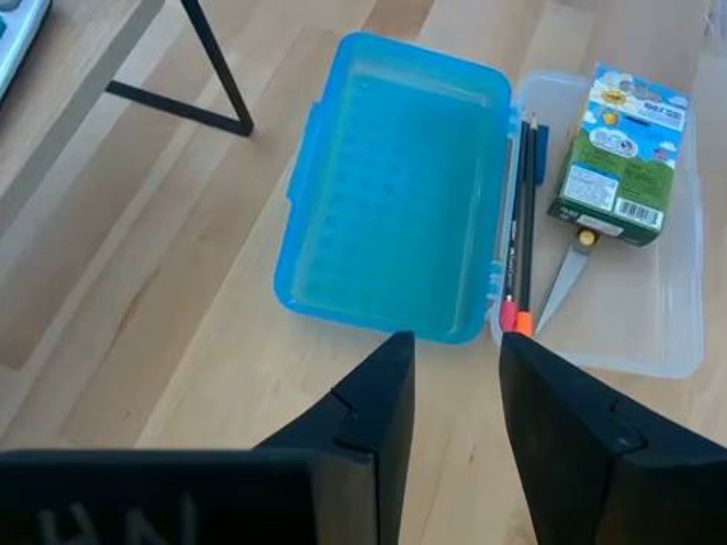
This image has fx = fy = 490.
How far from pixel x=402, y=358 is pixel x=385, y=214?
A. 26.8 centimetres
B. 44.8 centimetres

A

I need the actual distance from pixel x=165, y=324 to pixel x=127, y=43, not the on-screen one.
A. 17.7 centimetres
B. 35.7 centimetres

A

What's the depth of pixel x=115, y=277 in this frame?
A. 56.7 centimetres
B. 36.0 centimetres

B

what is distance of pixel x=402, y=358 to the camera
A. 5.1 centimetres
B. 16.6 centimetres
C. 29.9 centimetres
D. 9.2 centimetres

D

